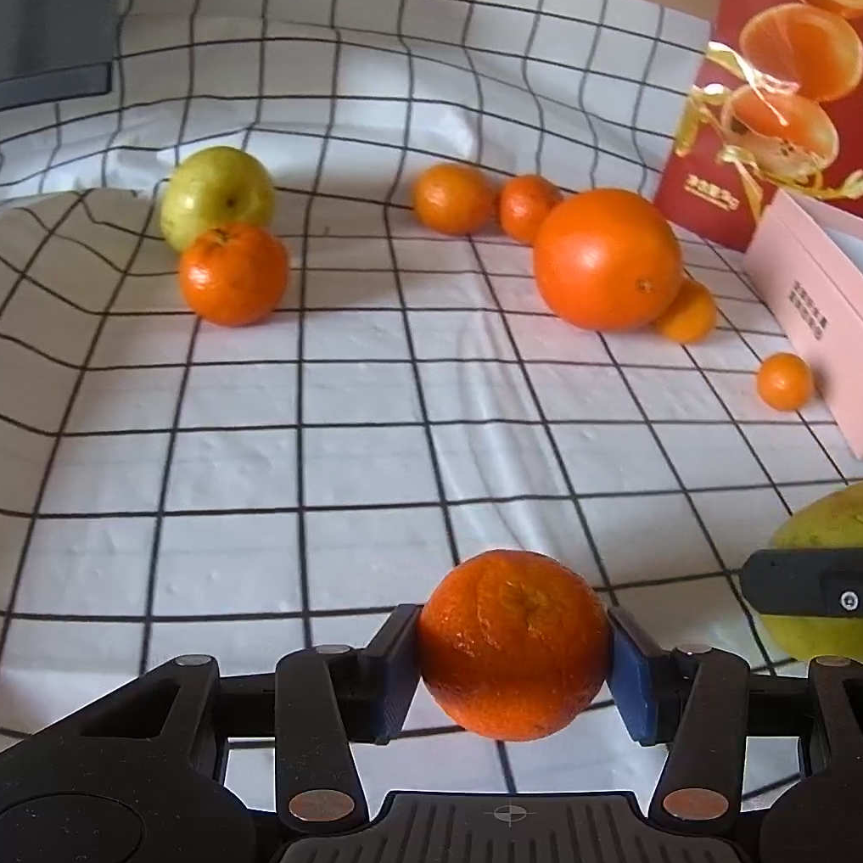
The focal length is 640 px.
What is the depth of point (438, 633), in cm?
12.5
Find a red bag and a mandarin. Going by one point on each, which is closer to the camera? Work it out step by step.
Red bag: at (852, 62), depth ≈ 32.0 cm
Mandarin: at (513, 641), depth ≈ 12.1 cm
Compare the depths: 12.1 < 32.0
Closer: mandarin
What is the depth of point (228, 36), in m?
0.291
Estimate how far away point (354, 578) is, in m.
0.183
